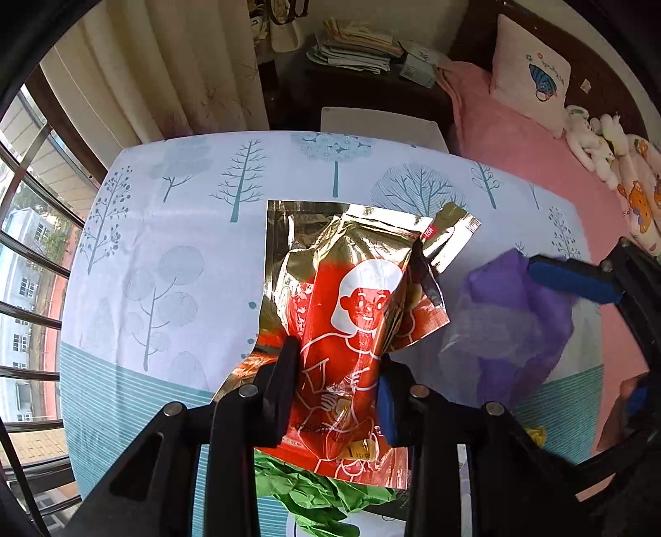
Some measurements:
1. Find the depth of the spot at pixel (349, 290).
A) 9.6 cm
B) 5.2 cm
A) 9.6 cm
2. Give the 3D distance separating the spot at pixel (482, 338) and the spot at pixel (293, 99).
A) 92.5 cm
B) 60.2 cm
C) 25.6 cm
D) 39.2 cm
A) 92.5 cm
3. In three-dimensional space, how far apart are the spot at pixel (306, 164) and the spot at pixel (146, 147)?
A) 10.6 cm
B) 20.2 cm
B) 20.2 cm
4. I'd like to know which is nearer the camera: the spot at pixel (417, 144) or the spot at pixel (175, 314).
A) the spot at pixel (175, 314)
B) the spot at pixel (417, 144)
A) the spot at pixel (175, 314)
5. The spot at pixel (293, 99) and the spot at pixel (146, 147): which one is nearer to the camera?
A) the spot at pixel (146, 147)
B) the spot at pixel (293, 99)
A) the spot at pixel (146, 147)
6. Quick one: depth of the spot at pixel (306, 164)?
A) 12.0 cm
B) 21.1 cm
B) 21.1 cm
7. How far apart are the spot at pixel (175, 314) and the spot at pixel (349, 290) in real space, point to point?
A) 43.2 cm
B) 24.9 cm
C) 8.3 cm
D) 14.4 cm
D) 14.4 cm
